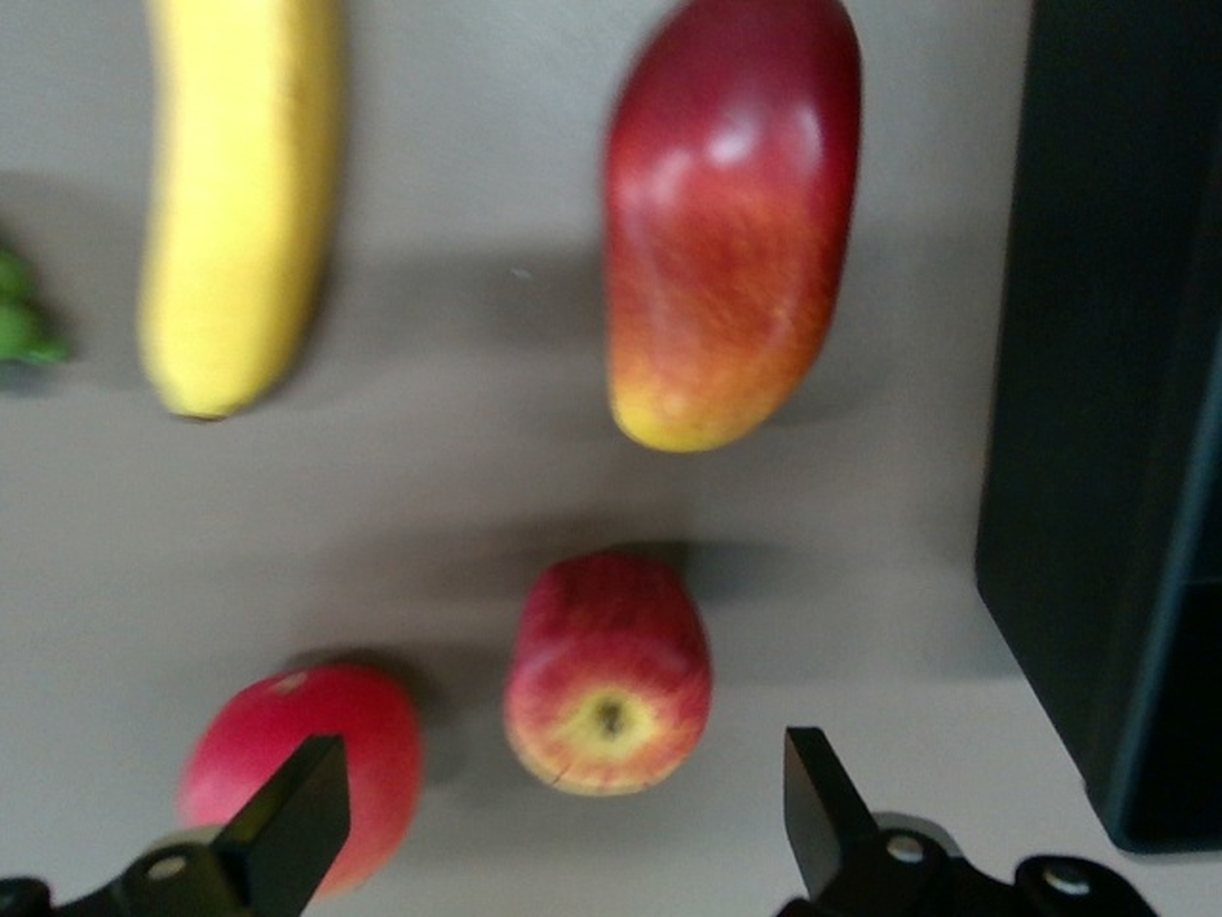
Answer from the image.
Query: The apple — how wide is it in reality?
Result: Somewhere near 0.062m.
Query: How far off is the apple at (608,673) from the plain red fruit at (382,742)?
Result: The distance is about 0.096m.
Query: What depth would a depth sensor at the camera report for the apple?
Result: Close to 0.216m.
